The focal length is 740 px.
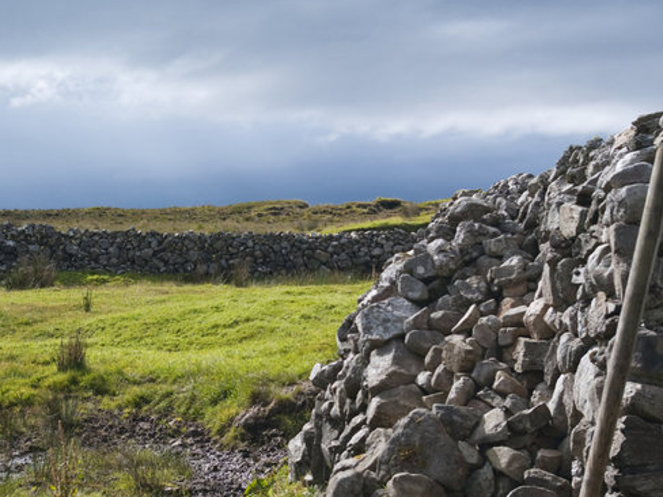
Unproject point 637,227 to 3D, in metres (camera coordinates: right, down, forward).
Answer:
(2.34, -0.16, 5.79)

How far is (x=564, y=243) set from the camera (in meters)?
6.94

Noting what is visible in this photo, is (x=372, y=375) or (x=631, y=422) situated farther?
(x=372, y=375)

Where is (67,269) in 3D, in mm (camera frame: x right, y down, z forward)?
(-9869, 793, 27198)

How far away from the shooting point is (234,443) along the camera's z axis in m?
10.2

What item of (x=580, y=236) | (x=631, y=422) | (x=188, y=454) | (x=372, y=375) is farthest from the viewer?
(x=188, y=454)

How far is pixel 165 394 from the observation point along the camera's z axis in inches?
474

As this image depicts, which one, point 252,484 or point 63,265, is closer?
point 252,484

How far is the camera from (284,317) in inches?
640

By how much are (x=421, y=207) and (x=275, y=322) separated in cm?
3706

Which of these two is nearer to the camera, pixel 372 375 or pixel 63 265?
pixel 372 375

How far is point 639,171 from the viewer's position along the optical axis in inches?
239

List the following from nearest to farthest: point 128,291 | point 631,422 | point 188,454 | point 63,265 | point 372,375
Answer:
1. point 631,422
2. point 372,375
3. point 188,454
4. point 128,291
5. point 63,265

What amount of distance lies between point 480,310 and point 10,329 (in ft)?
44.1

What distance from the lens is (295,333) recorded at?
1479cm

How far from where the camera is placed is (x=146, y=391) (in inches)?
478

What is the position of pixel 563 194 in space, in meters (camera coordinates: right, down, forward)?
(2.30, -0.54, 7.48)

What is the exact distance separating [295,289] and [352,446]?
12.9 meters

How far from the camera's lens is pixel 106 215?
168 ft

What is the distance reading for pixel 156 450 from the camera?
33.0ft

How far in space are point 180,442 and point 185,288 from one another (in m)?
13.0

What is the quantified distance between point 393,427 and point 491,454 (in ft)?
3.28

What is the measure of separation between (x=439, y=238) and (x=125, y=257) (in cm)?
2018
